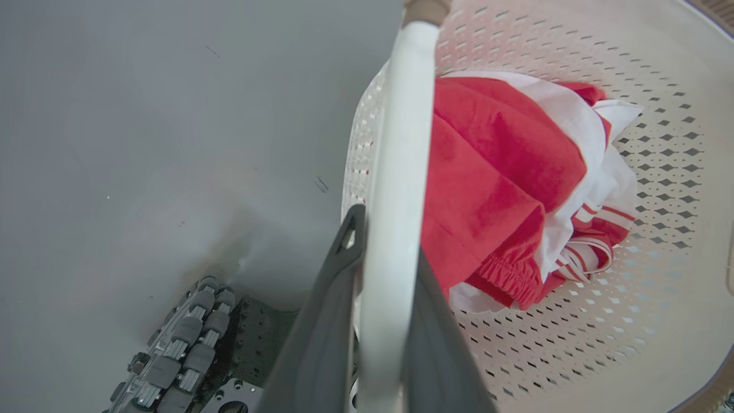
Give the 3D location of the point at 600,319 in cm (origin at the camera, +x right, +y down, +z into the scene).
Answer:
(18.9, 9.9, 22.0)

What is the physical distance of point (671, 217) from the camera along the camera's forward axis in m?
0.205

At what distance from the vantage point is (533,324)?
22.8 cm

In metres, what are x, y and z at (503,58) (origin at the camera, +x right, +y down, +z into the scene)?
(0.085, -0.086, 0.171)

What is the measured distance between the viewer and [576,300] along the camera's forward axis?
0.746ft

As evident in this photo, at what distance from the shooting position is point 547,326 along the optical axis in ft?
0.743

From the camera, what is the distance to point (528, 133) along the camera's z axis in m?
0.152

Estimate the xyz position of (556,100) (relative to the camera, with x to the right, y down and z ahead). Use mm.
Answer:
(121, -62, 176)

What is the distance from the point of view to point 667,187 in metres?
0.205

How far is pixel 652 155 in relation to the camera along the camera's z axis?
0.687 feet

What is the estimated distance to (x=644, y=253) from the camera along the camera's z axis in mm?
214

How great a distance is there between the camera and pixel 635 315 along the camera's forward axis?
8.26 inches
